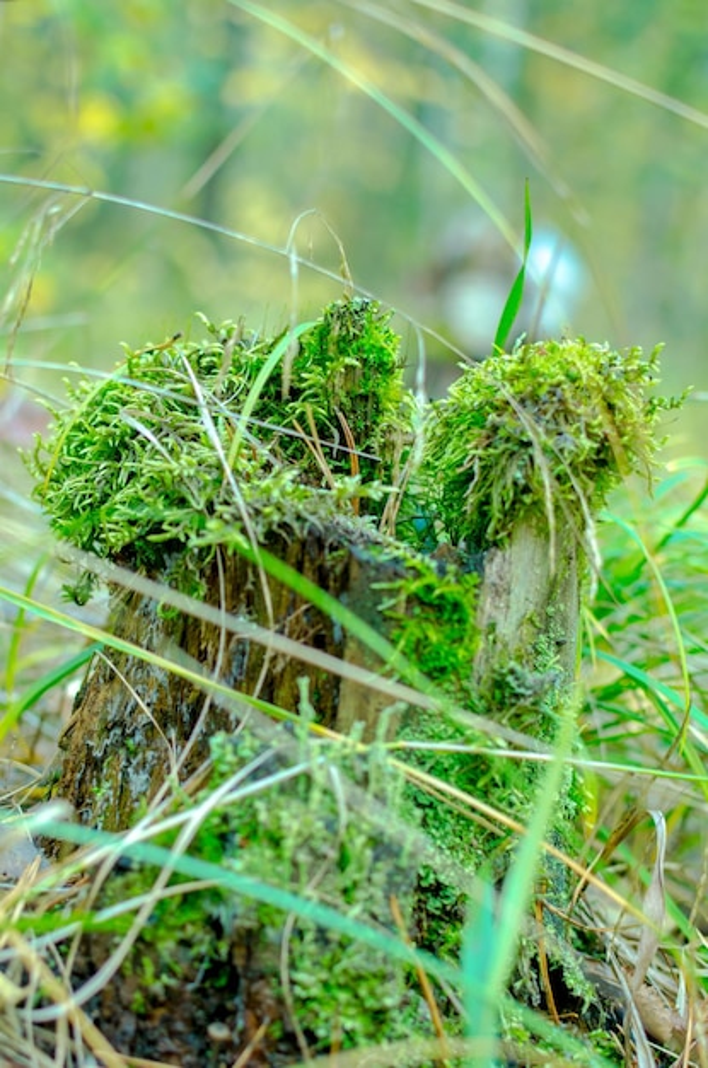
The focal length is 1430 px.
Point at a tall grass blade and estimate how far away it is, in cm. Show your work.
Pixel: (517, 282)
Edges: (502, 350), (528, 179)
Size in the image = √((528 - 502)² + (350 - 179)²) = 173 px
Physical size ≈ 6.0 cm
Distance = focal length × physical size / size in the image = 1430 × 6.0 / 173 = 49.6 cm
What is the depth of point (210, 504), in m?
0.450
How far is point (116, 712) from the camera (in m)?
0.473
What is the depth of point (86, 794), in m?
0.476
